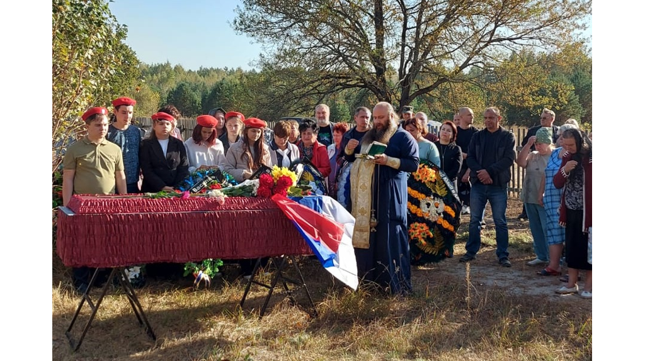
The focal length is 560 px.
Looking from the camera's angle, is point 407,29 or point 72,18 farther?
point 407,29

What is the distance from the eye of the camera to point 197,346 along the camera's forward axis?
402 cm

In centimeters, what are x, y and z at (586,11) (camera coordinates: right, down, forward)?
(689, -441, 1465)

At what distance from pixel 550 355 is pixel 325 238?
1772mm

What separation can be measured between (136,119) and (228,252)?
2129 cm

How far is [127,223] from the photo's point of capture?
369cm

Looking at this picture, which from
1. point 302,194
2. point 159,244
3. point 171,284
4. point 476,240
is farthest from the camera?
point 476,240

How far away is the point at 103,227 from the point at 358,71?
495 inches

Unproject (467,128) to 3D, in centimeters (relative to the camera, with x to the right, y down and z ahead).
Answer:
(220, -79, 851)

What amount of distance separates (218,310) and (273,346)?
2.81ft

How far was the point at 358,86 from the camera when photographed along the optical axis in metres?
16.8

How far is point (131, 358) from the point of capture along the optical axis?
3846 millimetres

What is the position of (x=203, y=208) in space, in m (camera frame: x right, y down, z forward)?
(-0.83, 0.20, 3.93)

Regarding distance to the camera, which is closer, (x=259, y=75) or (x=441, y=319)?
(x=441, y=319)

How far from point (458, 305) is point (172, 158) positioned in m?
2.99

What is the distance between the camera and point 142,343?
4086 mm

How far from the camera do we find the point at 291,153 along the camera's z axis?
6.16m

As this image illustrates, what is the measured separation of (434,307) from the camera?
4871 mm

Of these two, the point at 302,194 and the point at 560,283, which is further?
the point at 560,283

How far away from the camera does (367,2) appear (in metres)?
15.1

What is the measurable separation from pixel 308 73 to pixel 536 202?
10379mm

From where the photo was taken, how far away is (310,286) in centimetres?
543

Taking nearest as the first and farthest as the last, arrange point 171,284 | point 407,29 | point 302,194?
point 302,194, point 171,284, point 407,29
